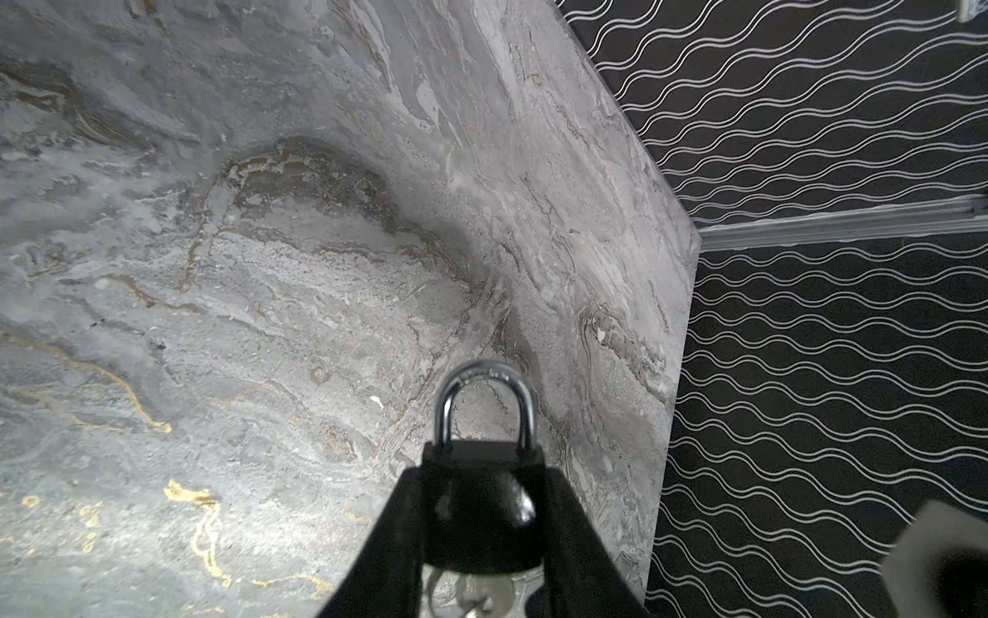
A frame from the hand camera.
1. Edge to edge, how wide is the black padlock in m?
0.031 metres.
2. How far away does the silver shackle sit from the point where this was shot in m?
0.087 metres.
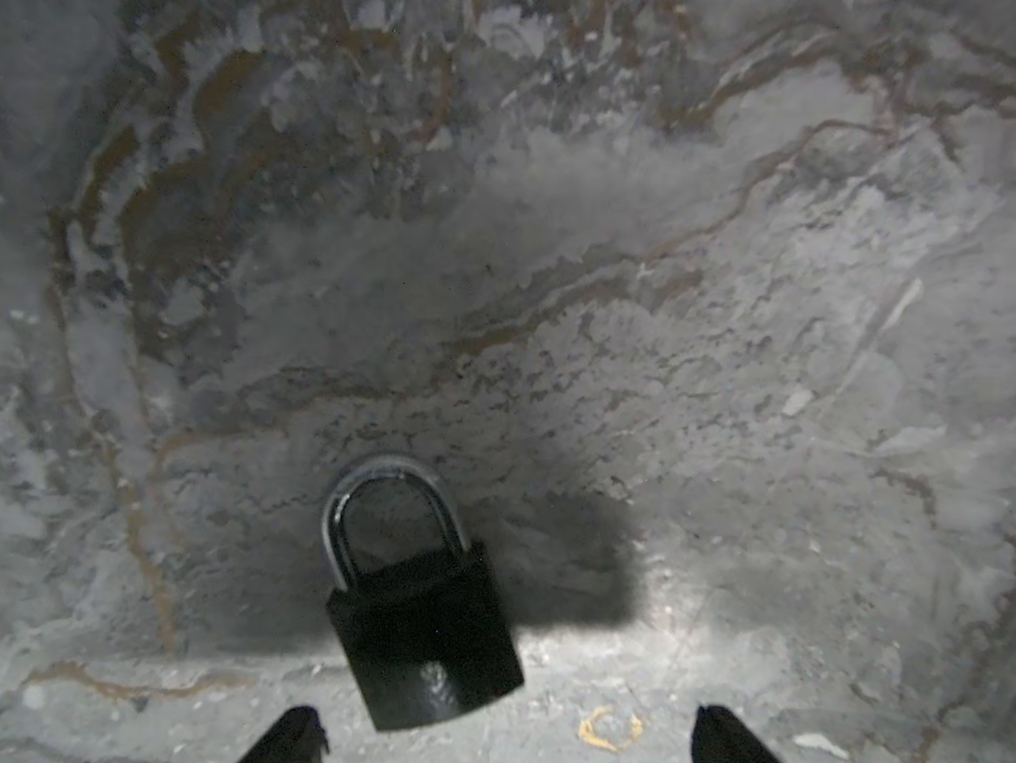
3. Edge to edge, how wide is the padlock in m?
0.031 metres.
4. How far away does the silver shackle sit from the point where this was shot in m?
0.104 metres.
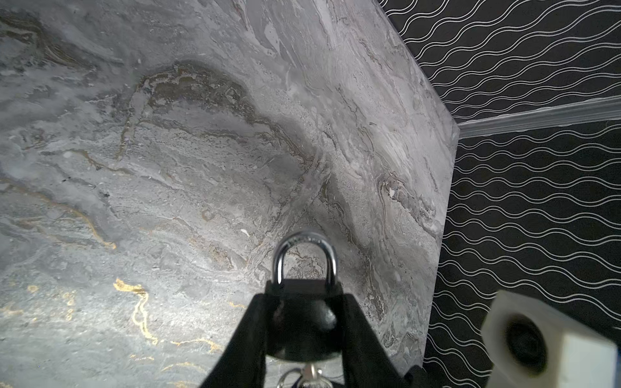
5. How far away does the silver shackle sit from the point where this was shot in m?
0.085 metres.
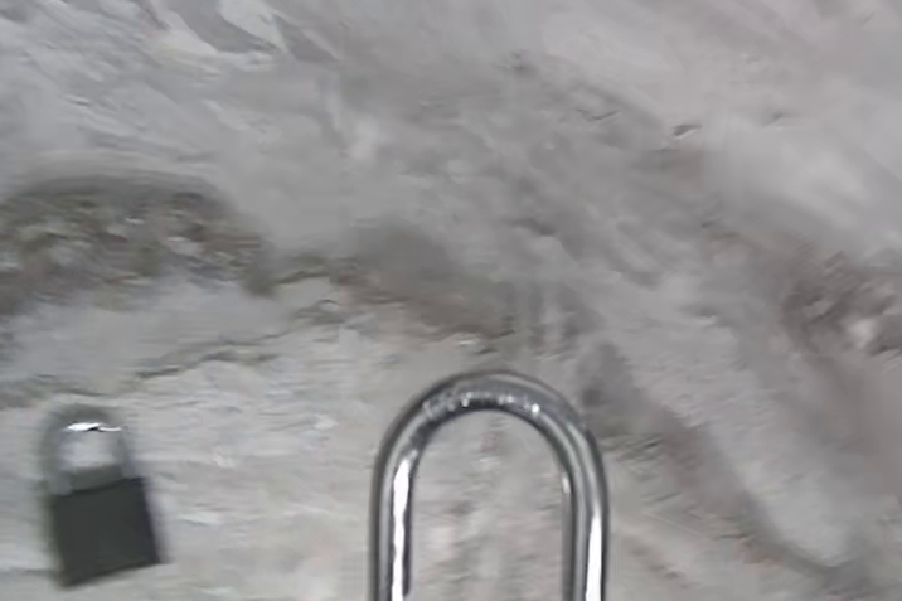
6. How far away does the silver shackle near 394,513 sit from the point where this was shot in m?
0.096 metres.
